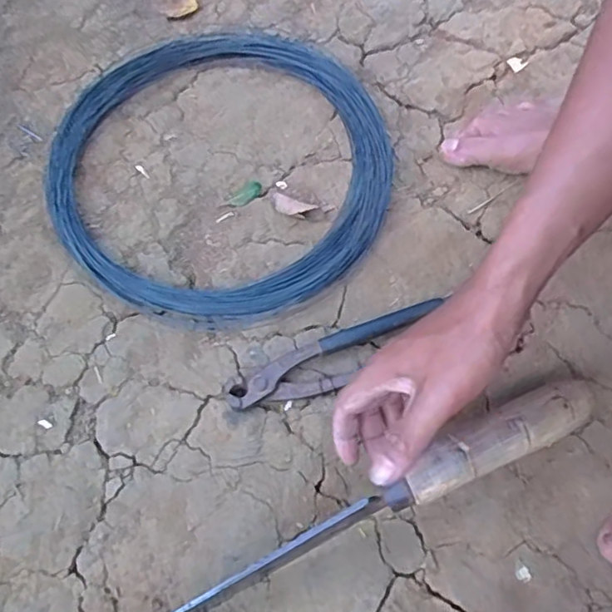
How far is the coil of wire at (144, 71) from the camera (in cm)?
56.7
